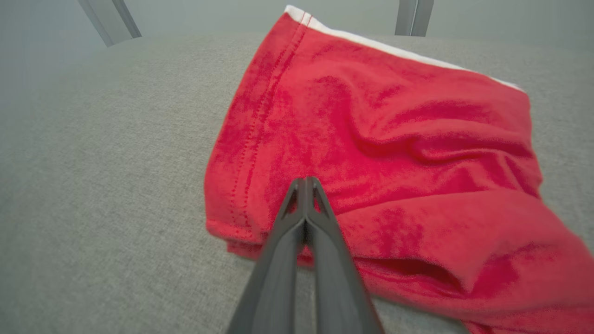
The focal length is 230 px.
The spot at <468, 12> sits 44.9 centimeters from the camera.
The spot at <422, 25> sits 50.0 centimeters from the camera.
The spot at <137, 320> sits 10.4 centimeters from the camera.
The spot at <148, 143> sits 17.8 centimeters from the camera.
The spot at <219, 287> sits 10.5 centimeters from the camera.
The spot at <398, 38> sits 26.6 centimeters from the camera.
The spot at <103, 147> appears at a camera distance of 18.4 centimeters.
